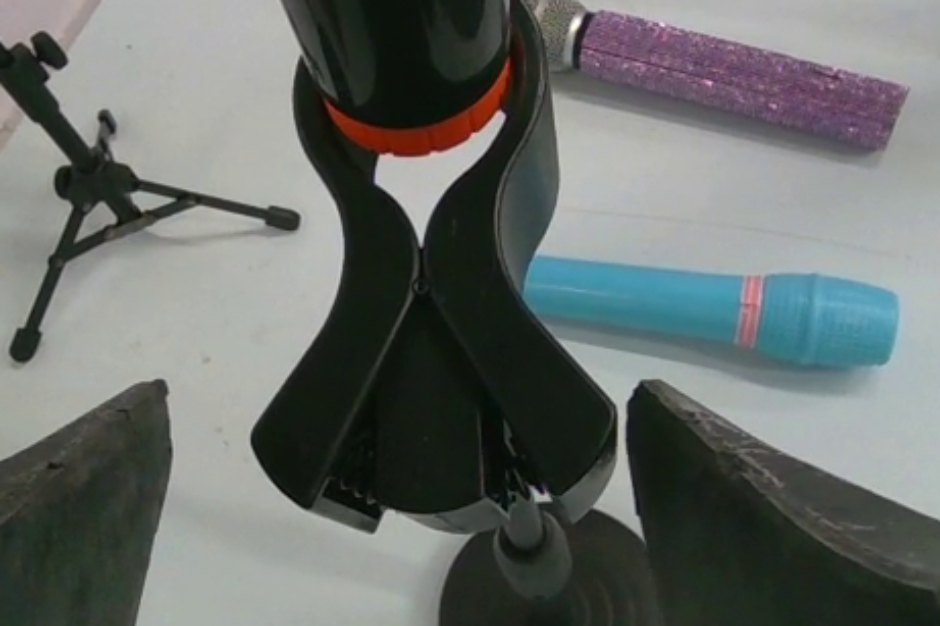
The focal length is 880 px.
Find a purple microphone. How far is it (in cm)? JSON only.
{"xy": [684, 66], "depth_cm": 52.0}
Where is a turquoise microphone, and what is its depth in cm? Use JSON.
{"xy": [816, 321], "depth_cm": 41.1}
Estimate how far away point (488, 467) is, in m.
0.131
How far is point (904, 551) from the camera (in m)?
0.077
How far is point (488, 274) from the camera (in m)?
0.132
